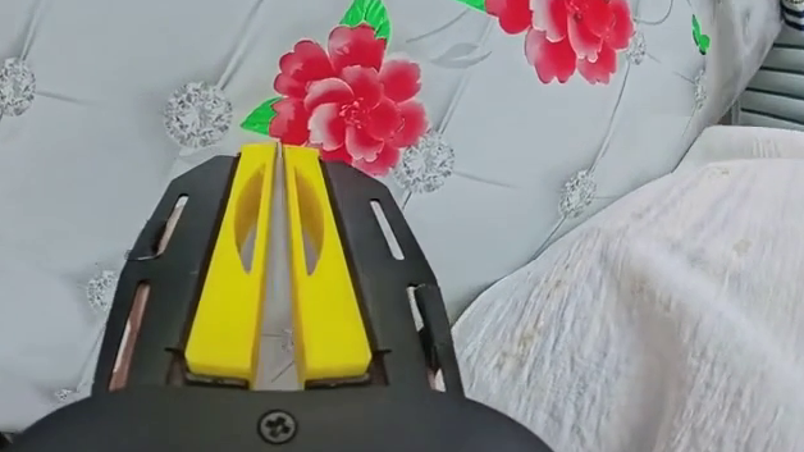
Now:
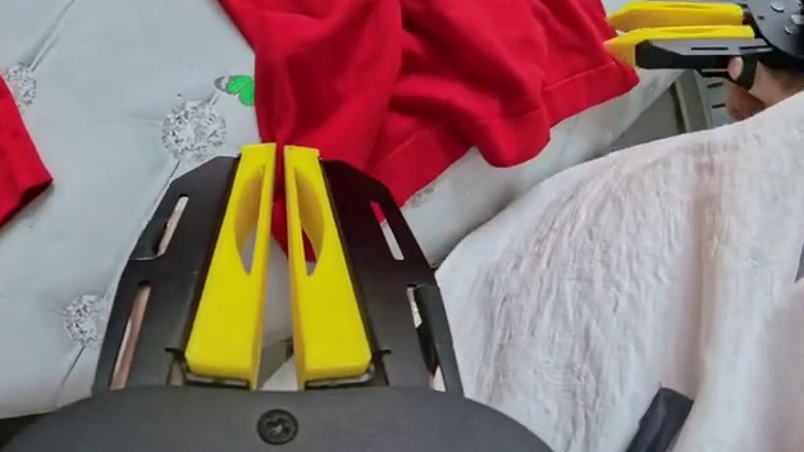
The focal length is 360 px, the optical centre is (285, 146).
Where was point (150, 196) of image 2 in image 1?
[93, 336]
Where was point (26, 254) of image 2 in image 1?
[17, 357]
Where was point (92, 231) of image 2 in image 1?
[58, 351]
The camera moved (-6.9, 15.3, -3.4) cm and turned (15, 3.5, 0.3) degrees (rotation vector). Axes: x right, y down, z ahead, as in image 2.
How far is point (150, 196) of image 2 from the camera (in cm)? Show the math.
Match in image 1: (93, 336)
Lens distortion: too large to triangulate
Depth by eye ≈ 19.3 cm
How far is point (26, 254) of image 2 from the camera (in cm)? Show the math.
Match in image 1: (17, 357)
Lens distortion: too large to triangulate
Depth by eye ≈ 18.1 cm
